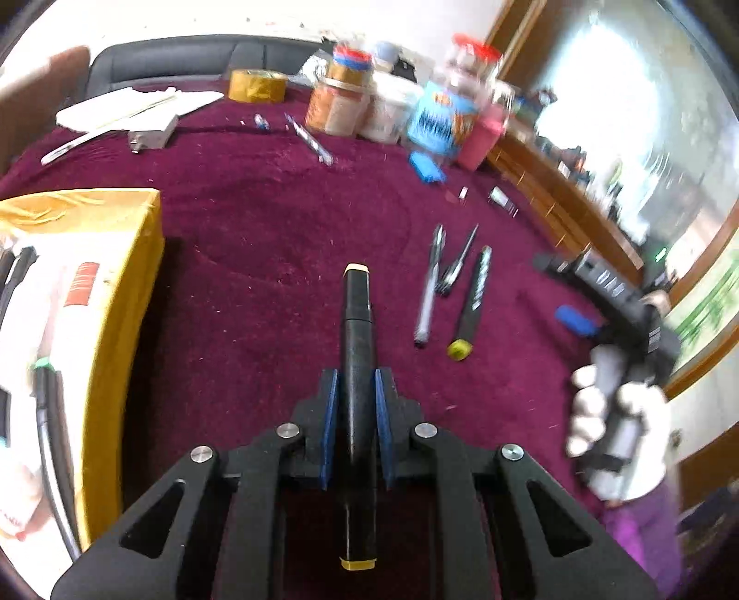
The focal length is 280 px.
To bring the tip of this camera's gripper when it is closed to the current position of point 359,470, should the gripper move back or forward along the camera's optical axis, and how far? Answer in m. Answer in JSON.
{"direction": "back", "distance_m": 0.044}

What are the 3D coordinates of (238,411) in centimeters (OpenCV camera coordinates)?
(-5.6, 5.2, 12.1)

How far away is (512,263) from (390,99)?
291mm

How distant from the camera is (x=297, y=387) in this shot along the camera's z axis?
0.140 meters

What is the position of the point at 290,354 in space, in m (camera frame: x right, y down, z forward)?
(-0.035, 0.027, 0.150)

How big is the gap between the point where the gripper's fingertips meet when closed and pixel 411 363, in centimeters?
5.5

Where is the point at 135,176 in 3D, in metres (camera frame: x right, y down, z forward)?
(-0.207, -0.120, 0.189)

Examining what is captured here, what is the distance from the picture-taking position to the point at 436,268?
0.755 ft

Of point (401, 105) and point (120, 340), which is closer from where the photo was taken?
point (120, 340)

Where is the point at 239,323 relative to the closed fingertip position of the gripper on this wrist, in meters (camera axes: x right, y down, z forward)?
(-0.064, -0.024, 0.019)

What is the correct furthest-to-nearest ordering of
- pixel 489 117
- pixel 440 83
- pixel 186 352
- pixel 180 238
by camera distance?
pixel 489 117
pixel 440 83
pixel 180 238
pixel 186 352

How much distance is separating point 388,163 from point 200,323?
319 mm

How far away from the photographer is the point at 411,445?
73mm

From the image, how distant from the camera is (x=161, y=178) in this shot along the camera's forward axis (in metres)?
0.198

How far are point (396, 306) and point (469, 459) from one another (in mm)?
139

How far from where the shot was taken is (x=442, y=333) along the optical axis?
0.198 m

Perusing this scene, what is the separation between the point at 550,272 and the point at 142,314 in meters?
0.297

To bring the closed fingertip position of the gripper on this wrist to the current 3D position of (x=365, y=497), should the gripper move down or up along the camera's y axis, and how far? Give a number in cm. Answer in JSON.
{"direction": "down", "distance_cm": 3.2}

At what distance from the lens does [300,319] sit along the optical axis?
16.5cm

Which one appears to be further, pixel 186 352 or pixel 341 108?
pixel 341 108

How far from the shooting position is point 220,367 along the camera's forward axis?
131 mm

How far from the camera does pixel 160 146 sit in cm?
22.4

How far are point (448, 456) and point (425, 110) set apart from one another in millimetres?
452

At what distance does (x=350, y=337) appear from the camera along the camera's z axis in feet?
0.419

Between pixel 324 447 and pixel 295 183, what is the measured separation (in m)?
0.242

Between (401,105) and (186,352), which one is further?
(401,105)

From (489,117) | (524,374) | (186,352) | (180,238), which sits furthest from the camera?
(489,117)
